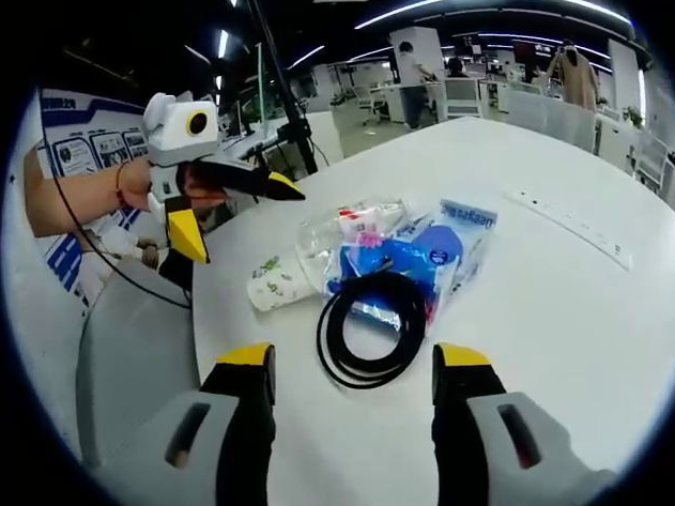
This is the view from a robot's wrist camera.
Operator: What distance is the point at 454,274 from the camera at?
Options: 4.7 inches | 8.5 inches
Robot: 8.5 inches
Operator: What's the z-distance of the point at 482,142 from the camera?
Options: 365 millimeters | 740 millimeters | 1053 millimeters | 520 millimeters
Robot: 520 millimeters
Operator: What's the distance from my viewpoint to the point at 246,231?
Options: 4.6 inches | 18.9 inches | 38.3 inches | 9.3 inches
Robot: 18.9 inches
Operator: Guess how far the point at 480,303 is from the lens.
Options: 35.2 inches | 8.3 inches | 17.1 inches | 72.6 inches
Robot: 8.3 inches
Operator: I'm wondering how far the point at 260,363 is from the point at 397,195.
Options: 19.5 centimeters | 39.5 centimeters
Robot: 39.5 centimeters
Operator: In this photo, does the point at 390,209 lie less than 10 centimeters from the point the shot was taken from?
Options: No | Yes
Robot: No
